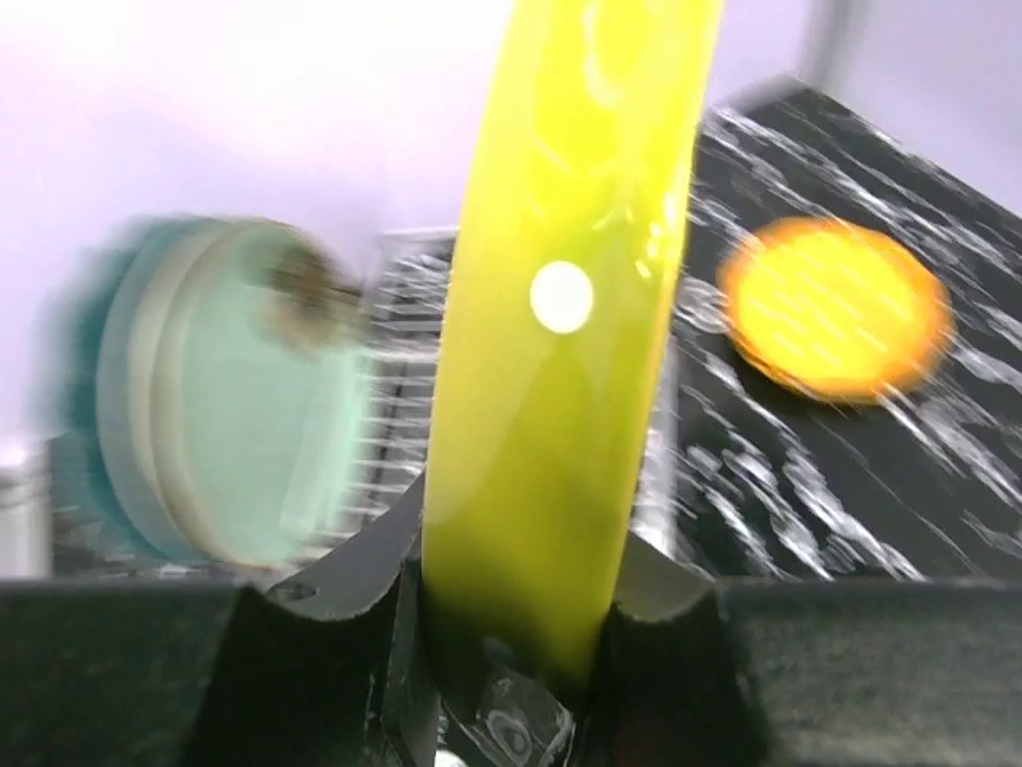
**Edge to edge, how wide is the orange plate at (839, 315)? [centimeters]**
23.6

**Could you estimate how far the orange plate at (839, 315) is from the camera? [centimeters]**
62.2

